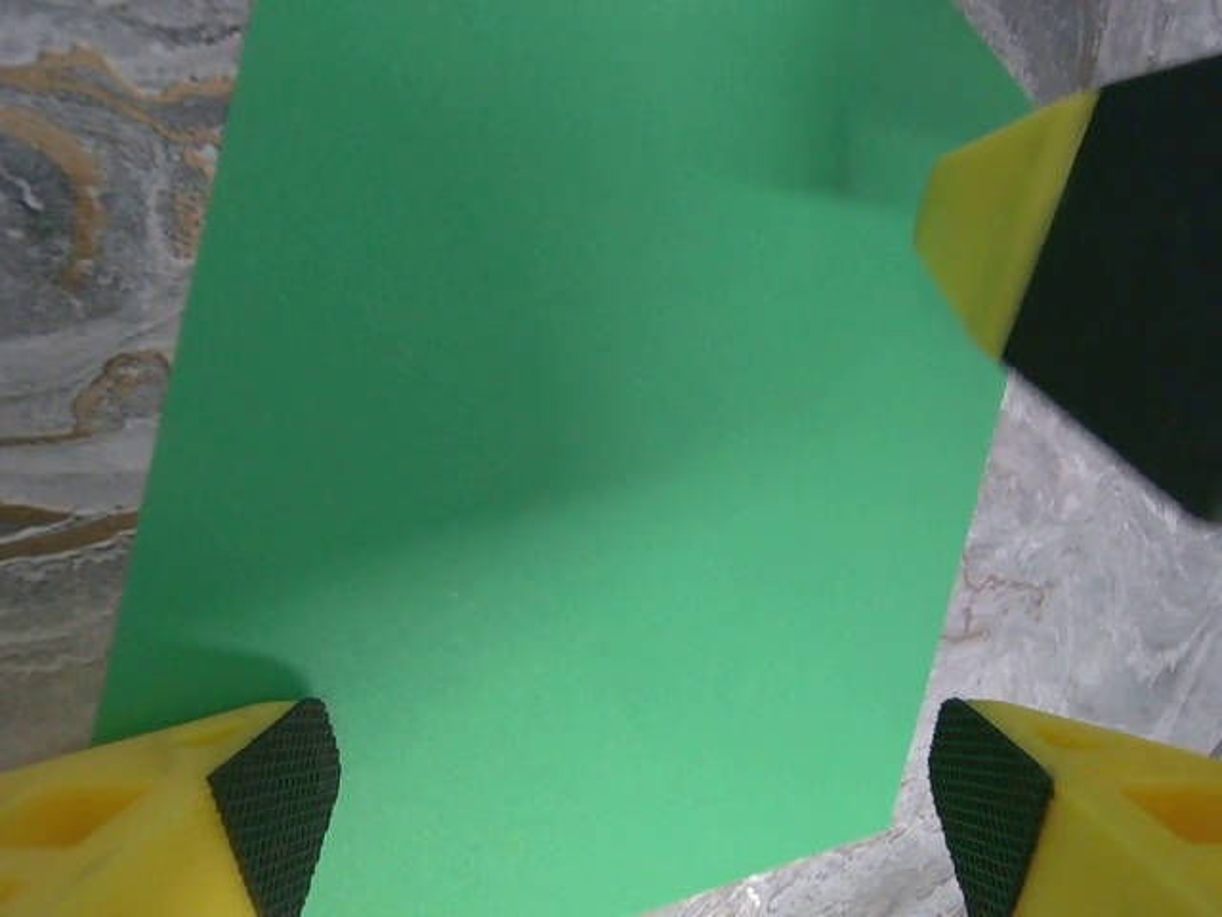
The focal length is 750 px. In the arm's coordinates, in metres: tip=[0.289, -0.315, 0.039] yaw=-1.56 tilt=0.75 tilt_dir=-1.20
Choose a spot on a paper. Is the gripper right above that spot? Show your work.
Paper: at (573, 478)
Spot straight below the gripper: (515, 666)
Offset right in the picture ≈ 0.011 m
Offset up in the picture ≈ 0.027 m
Picture right, in the arm's axes = (cos(yaw), sin(yaw)) = (cos(-1.56), sin(-1.56)) = (0.011, -1.000)
Picture up, in the arm's axes = (-sin(yaw), cos(yaw)) = (1.000, 0.011)
Move = offset right × picture right + offset up × picture up = 0.011 × (0.011, -1.000) + 0.027 × (1.000, 0.011) = (0.027, -0.011) m
Target = tip + move = (0.289, -0.315) + (0.027, -0.011) = (0.316, -0.326) m
Distance to move = √(0.027² + (-0.011)²) = 0.029 m
Lined up (within 0.02 m)? 0.029 ≥ 0.02, so no
